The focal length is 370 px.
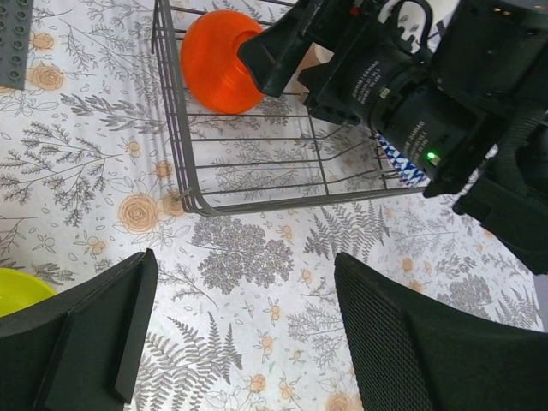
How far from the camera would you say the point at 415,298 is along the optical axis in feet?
0.319

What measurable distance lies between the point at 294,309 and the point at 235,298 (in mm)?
78

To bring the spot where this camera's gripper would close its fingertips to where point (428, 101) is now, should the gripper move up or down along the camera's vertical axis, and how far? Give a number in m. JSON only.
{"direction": "up", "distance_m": 0.089}

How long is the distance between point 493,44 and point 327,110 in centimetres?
13.8

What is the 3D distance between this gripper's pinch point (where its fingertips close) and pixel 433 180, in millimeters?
170

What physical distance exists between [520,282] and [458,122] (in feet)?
1.956

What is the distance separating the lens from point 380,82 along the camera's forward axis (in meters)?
0.270

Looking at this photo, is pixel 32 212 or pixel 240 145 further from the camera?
pixel 240 145

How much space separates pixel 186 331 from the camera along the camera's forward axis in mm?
365

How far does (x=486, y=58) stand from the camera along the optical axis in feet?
0.661

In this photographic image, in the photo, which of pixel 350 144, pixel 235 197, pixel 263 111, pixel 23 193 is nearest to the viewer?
pixel 23 193

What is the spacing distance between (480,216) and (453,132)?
5.5 centimetres

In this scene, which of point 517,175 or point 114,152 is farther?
point 114,152

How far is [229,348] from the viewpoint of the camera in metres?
0.385

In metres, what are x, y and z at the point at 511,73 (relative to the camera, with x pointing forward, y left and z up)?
(0.204, -0.126, 0.070)

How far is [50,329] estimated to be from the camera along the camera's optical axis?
6.9cm

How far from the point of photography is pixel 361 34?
0.271 meters

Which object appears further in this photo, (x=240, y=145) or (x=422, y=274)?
(x=422, y=274)

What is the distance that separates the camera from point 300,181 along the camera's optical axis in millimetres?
483

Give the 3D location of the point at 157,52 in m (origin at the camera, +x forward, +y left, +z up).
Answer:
(0.397, 0.129, 0.168)

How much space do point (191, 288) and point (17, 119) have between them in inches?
9.14

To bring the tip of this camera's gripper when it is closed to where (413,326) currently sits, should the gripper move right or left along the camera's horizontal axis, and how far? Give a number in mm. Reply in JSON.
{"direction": "right", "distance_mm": 42}

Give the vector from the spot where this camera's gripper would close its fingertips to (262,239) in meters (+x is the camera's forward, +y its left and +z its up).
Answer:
(0.286, 0.002, -0.020)

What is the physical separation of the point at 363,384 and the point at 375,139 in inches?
19.69

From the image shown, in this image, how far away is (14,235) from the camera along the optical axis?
0.305 m

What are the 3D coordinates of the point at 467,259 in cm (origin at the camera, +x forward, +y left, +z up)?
(63.2, -32.1, -9.1)

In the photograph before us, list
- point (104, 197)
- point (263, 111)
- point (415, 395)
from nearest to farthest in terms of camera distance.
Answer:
point (415, 395), point (104, 197), point (263, 111)
